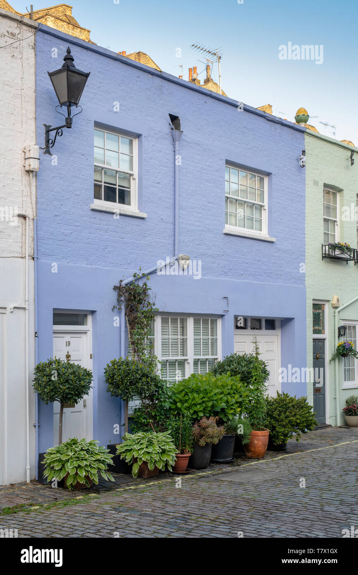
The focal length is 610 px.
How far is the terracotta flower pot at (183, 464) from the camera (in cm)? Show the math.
Edge pixels: (181, 454), (181, 473)
Physical span ≈ 31.1 cm
Span in the image = 473 - 454 = 19 px
Depth = focal length × physical span / span in the image = 610 × 31.1 / 19 = 998.5 cm
